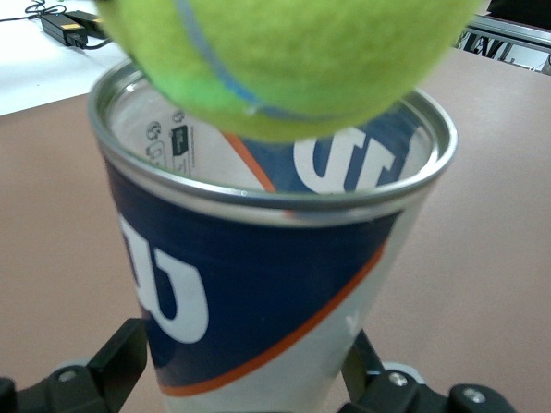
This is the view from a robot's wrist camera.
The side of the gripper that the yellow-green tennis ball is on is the right.
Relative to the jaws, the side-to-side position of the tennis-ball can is 10 mm to the right.
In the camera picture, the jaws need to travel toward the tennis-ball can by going up.
